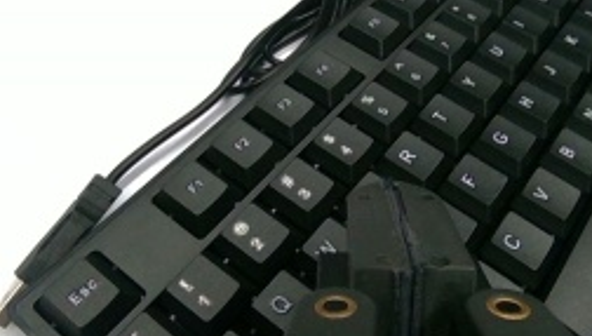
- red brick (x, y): Not in frame.
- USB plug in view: True.
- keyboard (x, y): (506, 111)
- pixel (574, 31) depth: 7 in.
